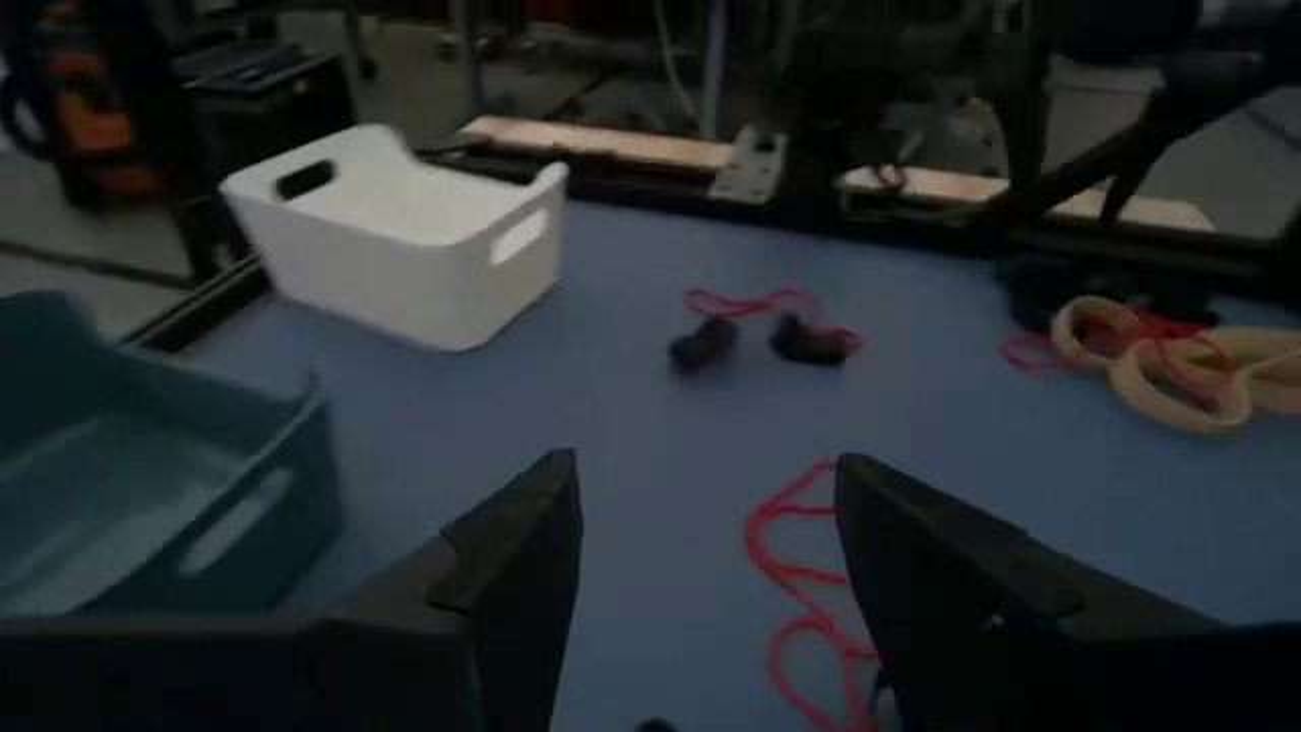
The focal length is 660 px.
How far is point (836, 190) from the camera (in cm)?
53.8
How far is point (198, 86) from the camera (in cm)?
188.2
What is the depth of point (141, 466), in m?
0.34
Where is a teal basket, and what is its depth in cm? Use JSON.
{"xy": [169, 484], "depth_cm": 32.6}
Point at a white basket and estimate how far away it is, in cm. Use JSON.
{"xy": [413, 245], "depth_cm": 36.3}
